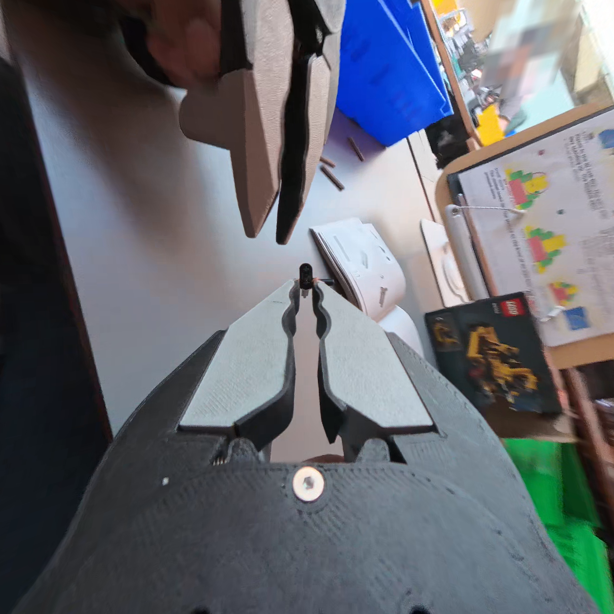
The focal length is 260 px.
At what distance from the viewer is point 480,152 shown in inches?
14.79

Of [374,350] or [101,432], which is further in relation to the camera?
[101,432]

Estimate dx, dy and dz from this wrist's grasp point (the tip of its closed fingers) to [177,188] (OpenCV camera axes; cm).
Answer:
(-8.5, -6.4, 1.6)

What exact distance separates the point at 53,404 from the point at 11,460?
0.02 m

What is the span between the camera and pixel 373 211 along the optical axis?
0.36 m

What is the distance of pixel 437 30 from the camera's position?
59.00 inches

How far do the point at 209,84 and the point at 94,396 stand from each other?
156 millimetres

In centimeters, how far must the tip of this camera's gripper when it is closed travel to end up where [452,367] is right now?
31.3

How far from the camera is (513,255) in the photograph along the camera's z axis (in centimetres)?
37.5

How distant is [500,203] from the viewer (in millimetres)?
374

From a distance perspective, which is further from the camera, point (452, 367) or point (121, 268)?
point (452, 367)

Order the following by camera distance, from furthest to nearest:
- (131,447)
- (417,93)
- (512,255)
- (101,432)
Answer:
(512,255), (417,93), (101,432), (131,447)

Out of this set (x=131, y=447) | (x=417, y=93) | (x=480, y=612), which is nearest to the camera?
(x=480, y=612)

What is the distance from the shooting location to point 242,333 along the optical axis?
94 mm

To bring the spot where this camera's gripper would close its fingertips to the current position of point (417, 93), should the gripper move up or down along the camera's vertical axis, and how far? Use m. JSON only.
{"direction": "up", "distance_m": 0.274}

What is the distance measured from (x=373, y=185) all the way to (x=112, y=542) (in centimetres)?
42.2

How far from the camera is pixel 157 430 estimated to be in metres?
0.06

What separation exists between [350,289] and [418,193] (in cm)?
38.6

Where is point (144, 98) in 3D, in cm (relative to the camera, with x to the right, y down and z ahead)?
(-10.6, -13.7, 16.9)

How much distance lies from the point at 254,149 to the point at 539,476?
0.42 m

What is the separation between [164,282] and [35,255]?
5.3 cm

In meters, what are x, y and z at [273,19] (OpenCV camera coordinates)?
(-0.013, -0.115, 0.103)

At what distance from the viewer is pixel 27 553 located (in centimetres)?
9.4

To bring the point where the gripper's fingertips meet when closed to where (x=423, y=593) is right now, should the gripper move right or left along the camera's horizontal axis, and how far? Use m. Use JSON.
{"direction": "right", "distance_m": 0.018}

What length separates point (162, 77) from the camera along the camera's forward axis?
0.532 ft

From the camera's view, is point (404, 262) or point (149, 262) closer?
point (149, 262)

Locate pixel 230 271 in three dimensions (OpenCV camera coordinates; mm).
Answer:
(-54, -25, 182)
